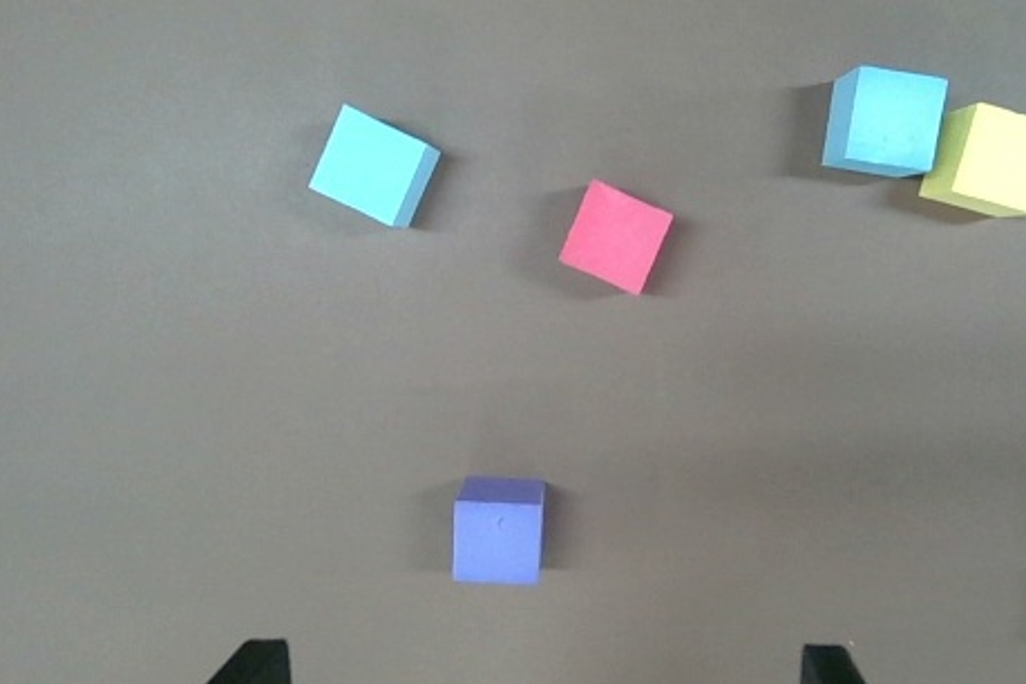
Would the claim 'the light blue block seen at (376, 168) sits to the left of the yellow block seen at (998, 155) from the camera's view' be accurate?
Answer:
Yes
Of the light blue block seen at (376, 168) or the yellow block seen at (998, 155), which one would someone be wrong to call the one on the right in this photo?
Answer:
The light blue block
